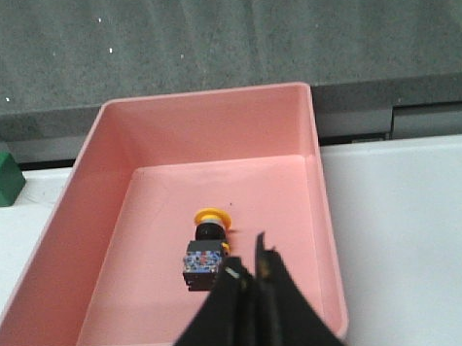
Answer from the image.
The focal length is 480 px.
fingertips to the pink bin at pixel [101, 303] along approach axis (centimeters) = 28.3
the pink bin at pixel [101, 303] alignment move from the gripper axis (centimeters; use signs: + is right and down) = [-14.1, 21.8]
